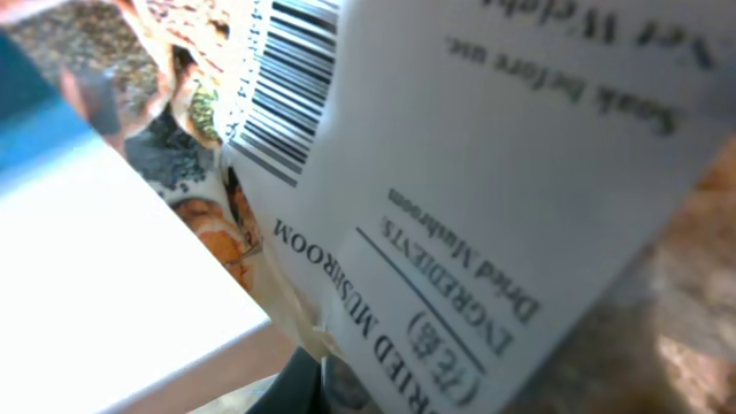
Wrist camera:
Find the distance between pixel (122, 327) and the camera. I need it in m. Use a full sentence.
Answer: From where the picture was taken, pixel (122, 327) is about 0.518 metres away.
